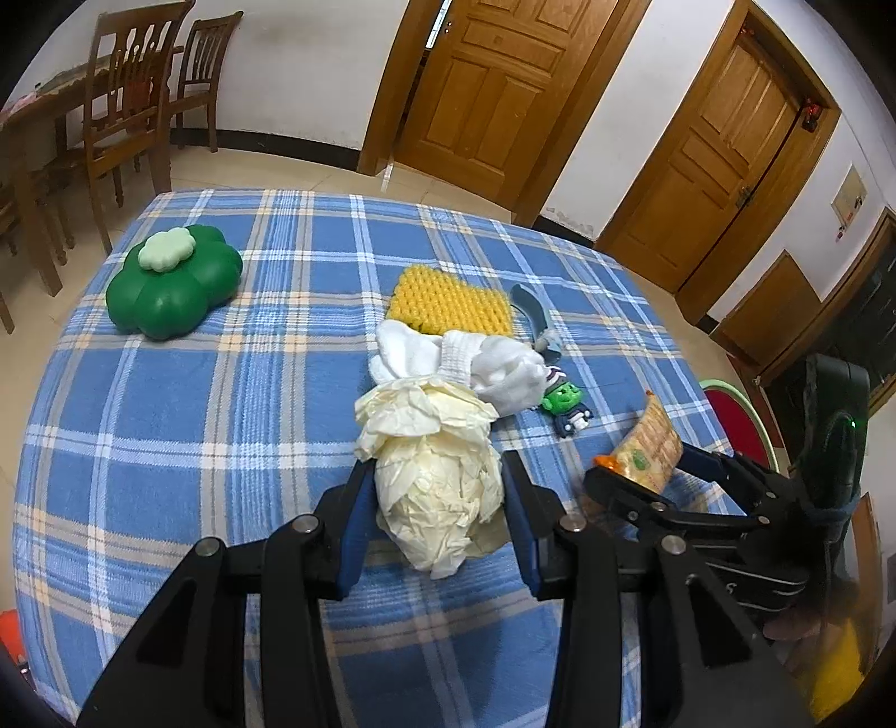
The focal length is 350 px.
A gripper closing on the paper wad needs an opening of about 0.039 meters.
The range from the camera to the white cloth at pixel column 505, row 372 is 0.148 meters.
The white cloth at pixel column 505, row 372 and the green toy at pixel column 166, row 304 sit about 0.181 meters from each other.
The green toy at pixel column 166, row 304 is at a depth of 0.140 meters.
